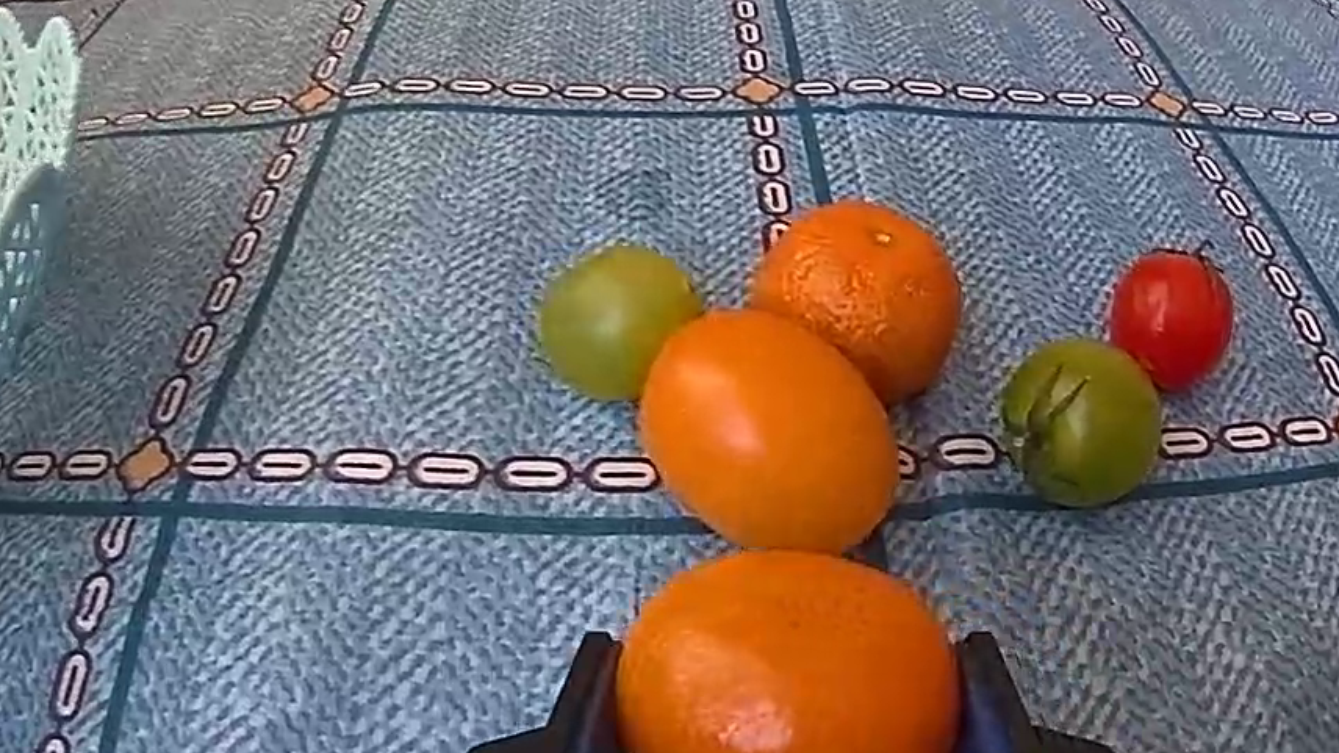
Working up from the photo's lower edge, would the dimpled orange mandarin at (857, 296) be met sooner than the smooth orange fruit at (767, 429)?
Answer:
no
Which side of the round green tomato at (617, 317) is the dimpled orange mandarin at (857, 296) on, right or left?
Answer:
right
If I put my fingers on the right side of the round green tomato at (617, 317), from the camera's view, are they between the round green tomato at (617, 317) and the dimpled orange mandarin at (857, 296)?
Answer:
yes
